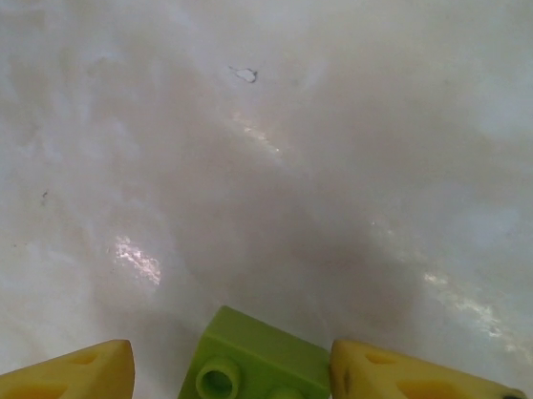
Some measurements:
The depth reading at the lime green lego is 8.5cm.
